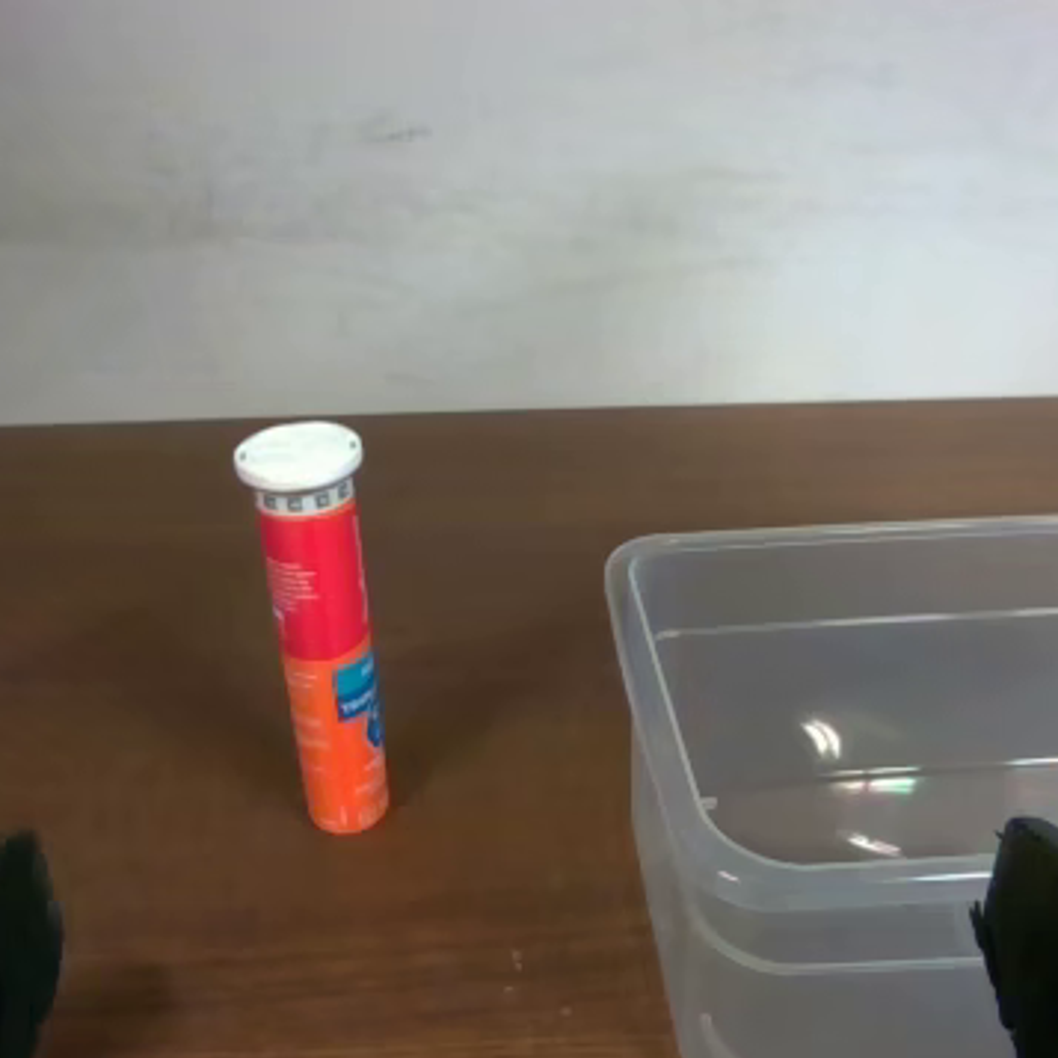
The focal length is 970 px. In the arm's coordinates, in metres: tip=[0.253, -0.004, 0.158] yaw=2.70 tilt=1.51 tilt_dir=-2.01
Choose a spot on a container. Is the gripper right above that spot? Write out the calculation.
Container: pixel (920, 680)
Where the gripper would land: below the picture
Offset right in the picture ≈ 0.131 m
Offset up in the picture ≈ 0.191 m
Picture right, in the arm's axes = (cos(yaw), sin(yaw)) = (cos(2.70), sin(2.70)) = (-0.904, 0.427)
Picture up, in the arm's axes = (-sin(yaw), cos(yaw)) = (-0.427, -0.904)
Move = offset right × picture right + offset up × picture up = 0.131 × (-0.904, 0.427) + 0.191 × (-0.427, -0.904) = (-0.200, -0.117) m
Target = tip + move = (0.253, -0.004) + (-0.200, -0.117) = (0.053, -0.121) m
Distance to move = √((-0.200)² + (-0.117)²) = 0.232 m
Lined up (within 0.02 m)? 0.232 ≥ 0.02, so no
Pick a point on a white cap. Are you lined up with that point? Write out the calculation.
White cap: pixel (300, 457)
Where the gripper would land: below the picture
Offset right in the picture ≈ -0.063 m
Offset up in the picture ≈ 0.171 m
Picture right, in the arm's axes = (cos(yaw), sin(yaw)) = (cos(2.70), sin(2.70)) = (-0.904, 0.427)
Picture up, in the arm's axes = (-sin(yaw), cos(yaw)) = (-0.427, -0.904)
Move = offset right × picture right + offset up × picture up = -0.063 × (-0.904, 0.427) + 0.171 × (-0.427, -0.904) = (-0.016, -0.181) m
Target = tip + move = (0.253, -0.004) + (-0.016, -0.181) = (0.237, -0.185) m
Distance to move = √((-0.016)² + (-0.181)²) = 0.182 m
Lined up (within 0.02 m)? 0.182 ≥ 0.02, so no
